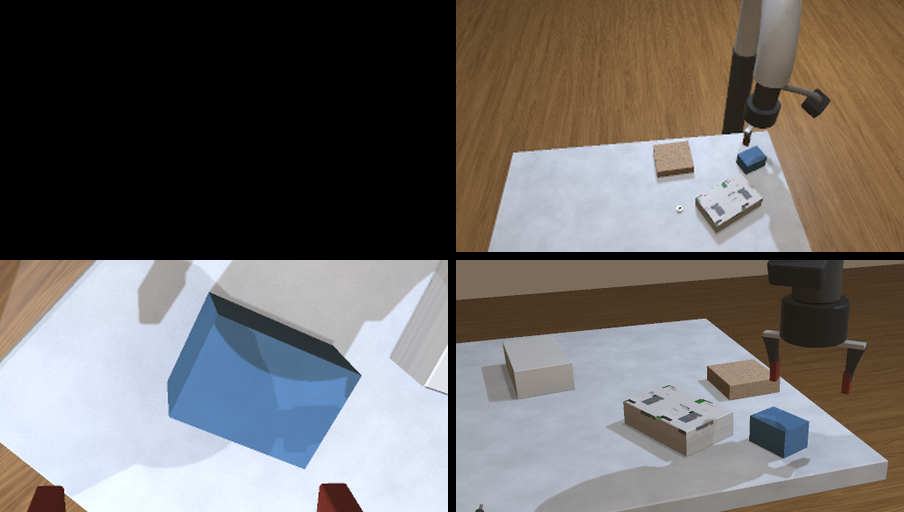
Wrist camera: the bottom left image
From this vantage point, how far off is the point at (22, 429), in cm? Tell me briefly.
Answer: From where the picture was taken, the point at (22, 429) is about 25.3 cm away.
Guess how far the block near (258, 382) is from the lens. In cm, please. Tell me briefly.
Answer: From where the picture was taken, the block near (258, 382) is about 21.7 cm away.
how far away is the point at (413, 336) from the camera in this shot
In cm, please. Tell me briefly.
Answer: The point at (413, 336) lies at roughly 24.6 cm from the camera.
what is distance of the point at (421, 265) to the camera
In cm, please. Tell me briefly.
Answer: Measured from the camera, the point at (421, 265) is 24.6 cm away.
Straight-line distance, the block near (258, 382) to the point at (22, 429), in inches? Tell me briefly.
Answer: The block near (258, 382) and the point at (22, 429) are 4.5 in apart.
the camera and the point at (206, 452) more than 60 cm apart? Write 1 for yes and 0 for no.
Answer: 0
